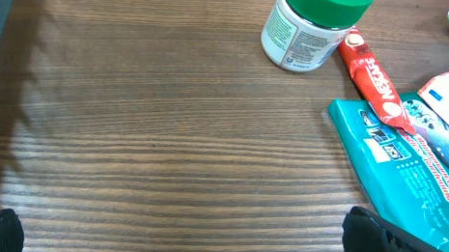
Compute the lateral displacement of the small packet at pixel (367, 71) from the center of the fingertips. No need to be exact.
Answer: Right: 17 cm
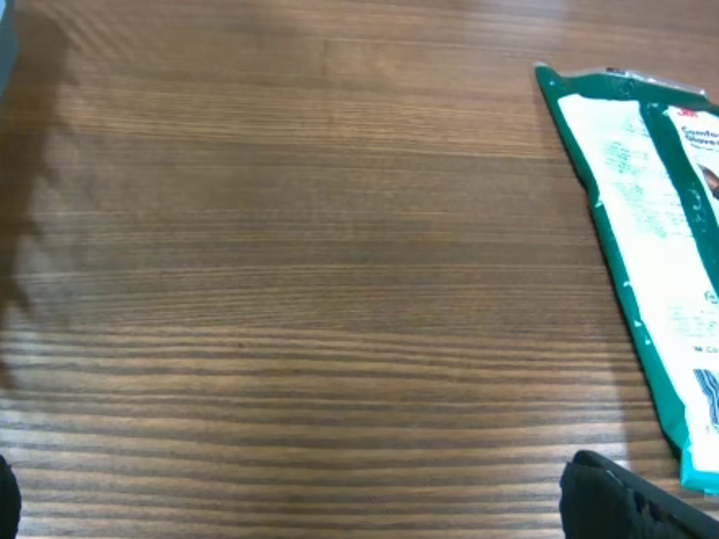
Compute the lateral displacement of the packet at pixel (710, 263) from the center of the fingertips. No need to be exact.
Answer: Right: 23 cm
